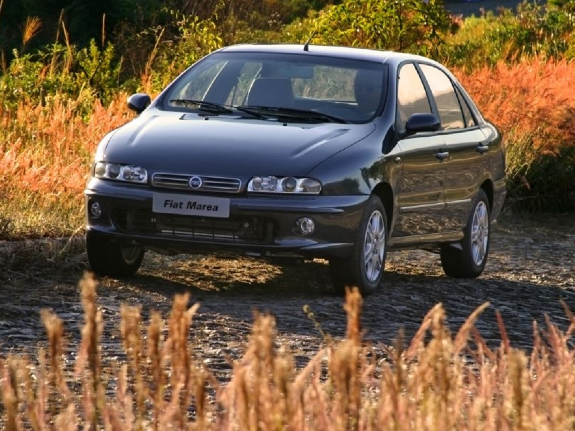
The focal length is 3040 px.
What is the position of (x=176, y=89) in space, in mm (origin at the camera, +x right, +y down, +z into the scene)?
(-744, -841, 20284)

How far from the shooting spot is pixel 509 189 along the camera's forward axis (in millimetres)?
32211

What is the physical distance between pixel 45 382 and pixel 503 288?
15061 millimetres

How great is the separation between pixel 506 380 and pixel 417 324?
366 inches

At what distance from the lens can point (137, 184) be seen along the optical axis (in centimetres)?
1760

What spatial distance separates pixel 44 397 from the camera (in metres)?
6.16

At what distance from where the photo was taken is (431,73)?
71.9 ft

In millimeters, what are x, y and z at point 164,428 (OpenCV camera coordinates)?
(-252, 436, 6228)

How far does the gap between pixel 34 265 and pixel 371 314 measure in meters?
2.75

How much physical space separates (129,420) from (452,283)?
49.9 ft

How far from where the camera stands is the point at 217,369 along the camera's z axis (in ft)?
43.8

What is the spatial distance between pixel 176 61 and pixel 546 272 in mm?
13225

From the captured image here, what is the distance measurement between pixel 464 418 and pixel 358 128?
9.12 meters

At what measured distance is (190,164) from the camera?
17.3 meters

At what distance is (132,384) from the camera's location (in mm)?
12151

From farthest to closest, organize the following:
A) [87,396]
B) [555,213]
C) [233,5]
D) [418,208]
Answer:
[233,5] > [555,213] > [418,208] > [87,396]

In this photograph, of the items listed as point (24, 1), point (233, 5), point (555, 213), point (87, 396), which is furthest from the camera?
point (24, 1)

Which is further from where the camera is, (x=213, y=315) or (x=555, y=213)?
(x=555, y=213)

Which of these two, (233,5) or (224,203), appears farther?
(233,5)

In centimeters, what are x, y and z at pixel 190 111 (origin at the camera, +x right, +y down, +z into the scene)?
(-63, -68, 1967)

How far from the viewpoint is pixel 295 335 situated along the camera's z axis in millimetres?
15320

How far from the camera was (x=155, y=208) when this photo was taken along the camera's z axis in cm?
1736

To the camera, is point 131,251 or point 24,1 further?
point 24,1
